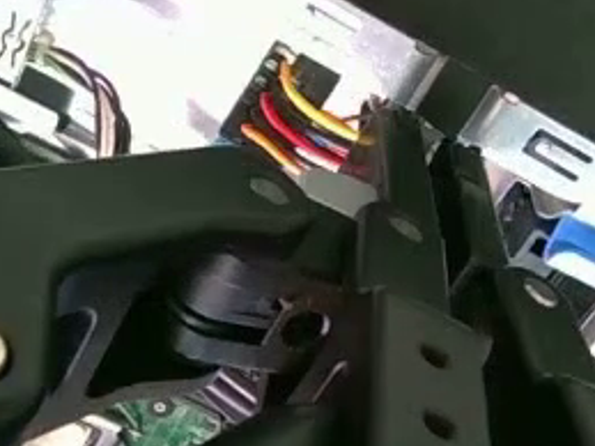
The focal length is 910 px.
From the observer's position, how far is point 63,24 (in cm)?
33.9

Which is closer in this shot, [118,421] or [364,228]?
[364,228]

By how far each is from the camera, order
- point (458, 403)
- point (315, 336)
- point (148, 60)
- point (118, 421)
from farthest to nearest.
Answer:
1. point (118, 421)
2. point (148, 60)
3. point (315, 336)
4. point (458, 403)

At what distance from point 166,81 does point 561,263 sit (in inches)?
8.12

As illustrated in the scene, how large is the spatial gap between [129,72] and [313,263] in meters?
0.25

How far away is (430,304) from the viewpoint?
4.19 inches

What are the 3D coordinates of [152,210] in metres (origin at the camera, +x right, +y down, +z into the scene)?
(-0.016, -0.001, 0.099)

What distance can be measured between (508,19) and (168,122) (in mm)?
225

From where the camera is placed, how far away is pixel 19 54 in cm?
28.0

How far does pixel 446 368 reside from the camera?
0.09m

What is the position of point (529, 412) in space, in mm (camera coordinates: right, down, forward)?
(28, 22, 106)

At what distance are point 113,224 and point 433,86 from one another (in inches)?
3.06

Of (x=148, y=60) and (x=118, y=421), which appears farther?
(x=118, y=421)

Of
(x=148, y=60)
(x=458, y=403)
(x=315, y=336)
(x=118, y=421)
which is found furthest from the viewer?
(x=118, y=421)

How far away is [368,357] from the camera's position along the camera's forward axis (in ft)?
0.29

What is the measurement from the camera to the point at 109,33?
0.34 metres

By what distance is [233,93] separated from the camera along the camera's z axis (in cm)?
34.2

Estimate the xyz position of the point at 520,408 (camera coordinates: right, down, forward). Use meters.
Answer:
(0.027, 0.022, 0.108)

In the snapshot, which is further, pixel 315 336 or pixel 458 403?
pixel 315 336

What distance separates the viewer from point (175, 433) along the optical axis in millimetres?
403

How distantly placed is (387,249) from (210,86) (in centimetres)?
23.9

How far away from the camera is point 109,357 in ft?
0.35
